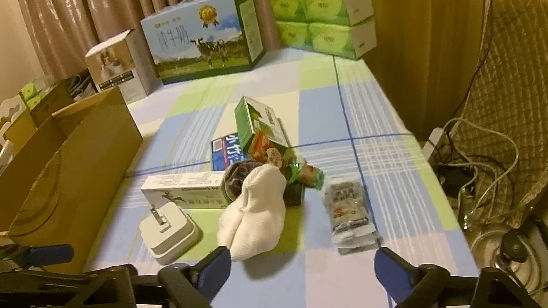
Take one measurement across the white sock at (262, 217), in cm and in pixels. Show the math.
Physical size ≈ 5.3 cm
Edge pixels: (235, 200), (282, 231)
Size in the image = √((282 − 235)² + (231 − 200)²) = 56 px
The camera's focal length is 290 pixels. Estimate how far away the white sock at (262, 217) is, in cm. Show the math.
Distance = focal length × physical size ÷ size in the image = 290 × 5.3 ÷ 56 = 27.4 cm
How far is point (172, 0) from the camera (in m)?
1.188
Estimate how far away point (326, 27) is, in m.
0.588
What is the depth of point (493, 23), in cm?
55.2
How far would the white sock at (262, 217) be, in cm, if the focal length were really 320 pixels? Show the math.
Distance = focal length × physical size ÷ size in the image = 320 × 5.3 ÷ 56 = 30.3 cm
